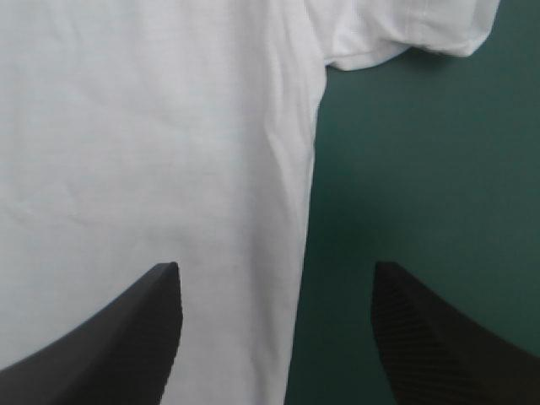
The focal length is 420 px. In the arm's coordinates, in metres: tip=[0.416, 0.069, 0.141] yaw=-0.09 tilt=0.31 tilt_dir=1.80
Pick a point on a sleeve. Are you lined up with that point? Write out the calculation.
Sleeve: pixel (359, 33)
Where the gripper would land: (285, 249)
Offset right in the image ≈ 0.028 m
Offset up in the image ≈ 0.091 m
Image right, in the arm's axes = (cos(yaw), sin(yaw)) = (cos(-0.09), sin(-0.09)) = (0.996, -0.090)
Image up, in the arm's axes = (-sin(yaw), cos(yaw)) = (0.090, 0.996)
Move = offset right * image right + offset up * image up = 0.028 * (0.996, -0.090) + 0.091 * (0.090, 0.996) = (0.036, 0.088) m
Goal = tip + move = (0.416, 0.069) + (0.036, 0.088) = (0.452, 0.157) m
Length of the move = sqrt(0.036^2 + 0.088^2) = 0.095 m
Lined up (within 0.02 m)? 0.095 >= 0.02, so no
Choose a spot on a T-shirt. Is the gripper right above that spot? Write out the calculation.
T-shirt: pixel (158, 118)
Where the gripper would land: (285, 249)
Offset right in the image ≈ -0.055 m
Offset up in the image ≈ 0.055 m
Image right, in the arm's axes = (cos(yaw), sin(yaw)) = (cos(-0.09), sin(-0.09)) = (0.996, -0.090)
Image up, in the arm's axes = (-sin(yaw), cos(yaw)) = (0.090, 0.996)
Move = offset right * image right + offset up * image up = -0.055 * (0.996, -0.090) + 0.055 * (0.090, 0.996) = (-0.050, 0.060) m
Goal = tip + move = (0.416, 0.069) + (-0.050, 0.060) = (0.366, 0.129) m
Length of the move = sqrt((-0.050)^2 + 0.060^2) = 0.078 m
Lined up (within 0.02 m)? 0.078 >= 0.02, so no
